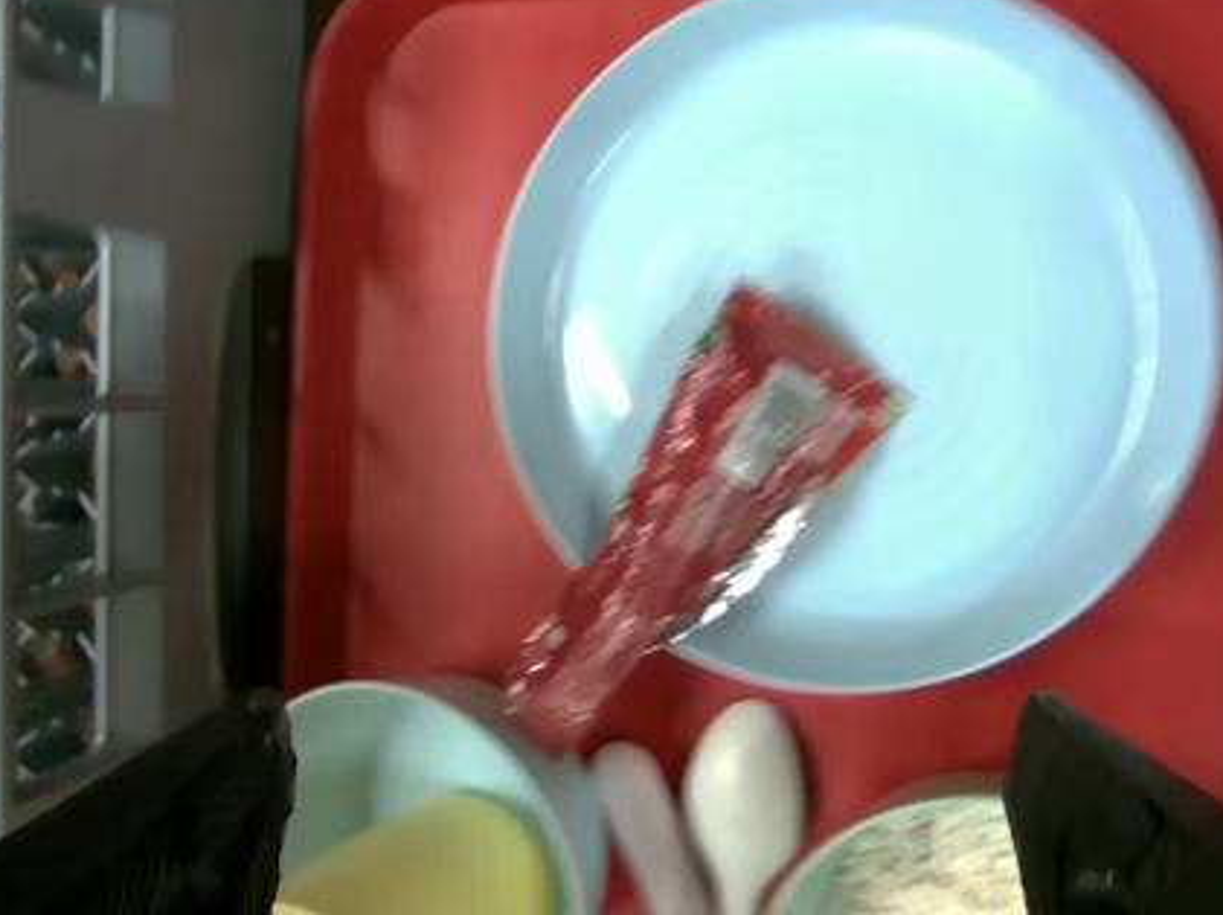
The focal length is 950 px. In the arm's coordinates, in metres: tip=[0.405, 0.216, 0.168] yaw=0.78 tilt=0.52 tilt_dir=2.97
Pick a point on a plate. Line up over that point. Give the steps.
Plate: pixel (977, 219)
Where the gripper would land: (847, 512)
Gap right in the picture ≈ 0.032 m
Gap up in the picture ≈ 0.078 m
Picture right, in the arm's axes = (cos(yaw), sin(yaw)) = (cos(0.78), sin(0.78)) = (0.711, 0.703)
Picture up, in the arm's axes = (-sin(yaw), cos(yaw)) = (-0.703, 0.711)
Move = gap right * picture right + gap up * picture up = 0.032 * (0.711, 0.703) + 0.078 * (-0.703, 0.711) = (-0.032, 0.078) m
New position = tip + move = (0.405, 0.216) + (-0.032, 0.078) = (0.373, 0.294) m
Distance to move = sqrt((-0.032)^2 + 0.078^2) = 0.084 m
Already lined up (within 0.02 m)? 0.084 >= 0.02, so no
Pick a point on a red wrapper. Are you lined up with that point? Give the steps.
Red wrapper: pixel (701, 524)
Where the gripper would land: (847, 512)
Gap right in the picture ≈ -0.036 m
Gap up in the picture ≈ -0.002 m
Picture right, in the arm's axes = (cos(yaw), sin(yaw)) = (cos(0.78), sin(0.78)) = (0.711, 0.703)
Picture up, in the arm's axes = (-sin(yaw), cos(yaw)) = (-0.703, 0.711)
Move = gap right * picture right + gap up * picture up = -0.036 * (0.711, 0.703) + (-0.002) * (-0.703, 0.711) = (-0.024, -0.027) m
New position = tip + move = (0.405, 0.216) + (-0.024, -0.027) = (0.381, 0.189) m
Distance to move = sqrt((-0.024)^2 + (-0.027)^2) = 0.036 m
Lined up (within 0.02 m)? 0.036 >= 0.02, so no
